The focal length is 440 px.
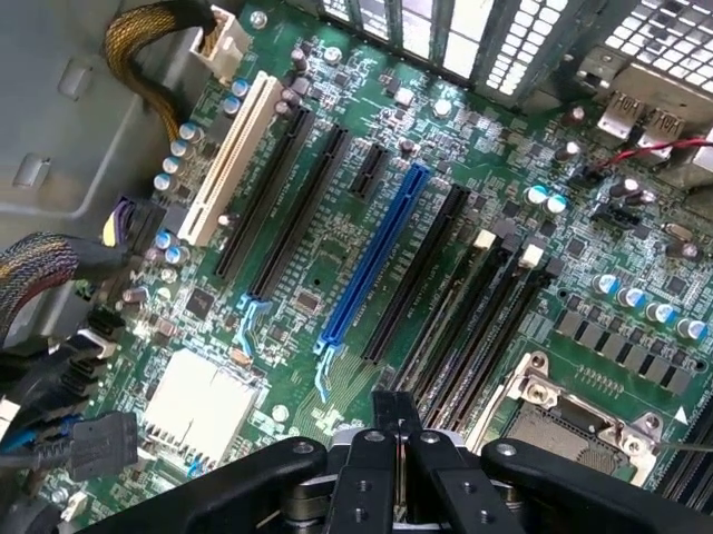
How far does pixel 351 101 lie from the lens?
20.8 cm

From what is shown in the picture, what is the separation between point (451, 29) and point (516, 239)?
8.6cm

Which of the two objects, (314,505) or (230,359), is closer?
(314,505)

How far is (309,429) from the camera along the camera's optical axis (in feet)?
0.698

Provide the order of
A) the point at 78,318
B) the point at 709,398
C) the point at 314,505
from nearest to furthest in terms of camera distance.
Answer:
the point at 314,505 → the point at 709,398 → the point at 78,318

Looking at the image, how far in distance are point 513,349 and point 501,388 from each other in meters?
0.019

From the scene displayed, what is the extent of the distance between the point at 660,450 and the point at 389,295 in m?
0.137

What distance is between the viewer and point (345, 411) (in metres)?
0.210

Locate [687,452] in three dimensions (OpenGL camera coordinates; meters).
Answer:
(0.144, -0.078, -0.188)

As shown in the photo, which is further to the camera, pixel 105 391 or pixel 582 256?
pixel 105 391

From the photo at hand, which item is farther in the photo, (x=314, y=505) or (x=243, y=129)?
(x=243, y=129)

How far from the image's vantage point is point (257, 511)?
0.295 ft

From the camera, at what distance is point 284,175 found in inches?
8.24

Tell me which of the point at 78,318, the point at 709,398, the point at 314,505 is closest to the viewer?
the point at 314,505

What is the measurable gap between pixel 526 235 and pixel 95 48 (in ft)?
0.623

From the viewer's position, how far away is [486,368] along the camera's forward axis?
19.7cm

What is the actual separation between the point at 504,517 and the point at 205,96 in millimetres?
216

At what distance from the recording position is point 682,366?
0.631ft

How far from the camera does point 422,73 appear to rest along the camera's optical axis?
8.03 inches

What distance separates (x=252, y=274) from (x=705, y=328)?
0.202 meters

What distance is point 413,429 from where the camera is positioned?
0.120m

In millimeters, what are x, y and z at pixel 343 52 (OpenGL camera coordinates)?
(-6, 105, -208)

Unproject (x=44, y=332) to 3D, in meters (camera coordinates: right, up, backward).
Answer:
(-0.154, -0.030, -0.215)
